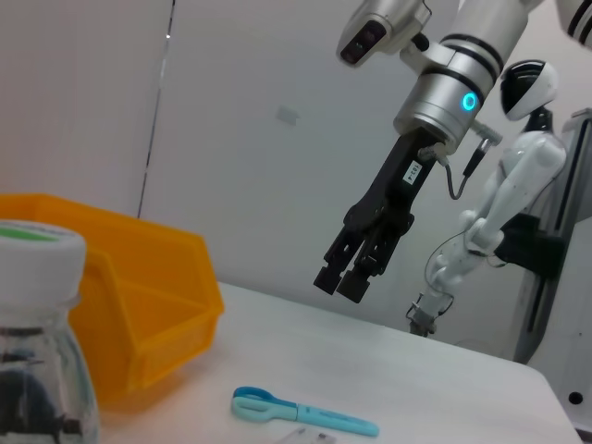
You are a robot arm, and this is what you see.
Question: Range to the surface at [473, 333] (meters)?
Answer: 2.406 m

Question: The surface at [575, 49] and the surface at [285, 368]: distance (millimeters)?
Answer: 2190 mm

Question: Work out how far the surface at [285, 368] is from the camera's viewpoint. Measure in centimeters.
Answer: 56.3 cm

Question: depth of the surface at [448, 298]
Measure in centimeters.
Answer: 201.8 cm

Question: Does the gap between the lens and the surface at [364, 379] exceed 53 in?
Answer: no

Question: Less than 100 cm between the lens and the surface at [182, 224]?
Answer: yes

